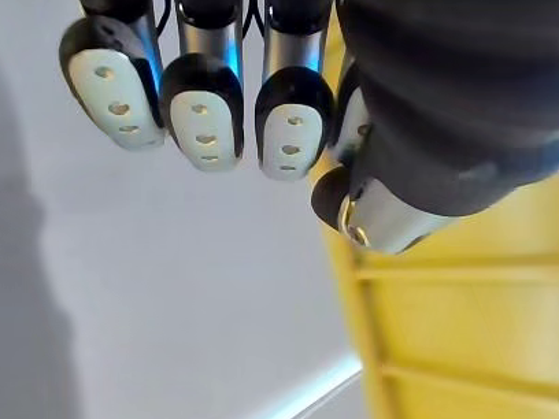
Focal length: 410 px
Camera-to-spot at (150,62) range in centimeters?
9.9 cm
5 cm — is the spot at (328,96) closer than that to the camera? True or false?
False
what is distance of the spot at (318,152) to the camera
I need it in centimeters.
11.9 cm
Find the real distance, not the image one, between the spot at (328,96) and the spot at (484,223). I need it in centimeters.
6.5 cm
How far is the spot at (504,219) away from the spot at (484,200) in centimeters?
5.4 cm
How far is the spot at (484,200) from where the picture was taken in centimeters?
7.2 cm
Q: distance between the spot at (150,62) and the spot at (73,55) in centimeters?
1.6 cm
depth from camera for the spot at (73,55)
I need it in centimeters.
9.0 cm
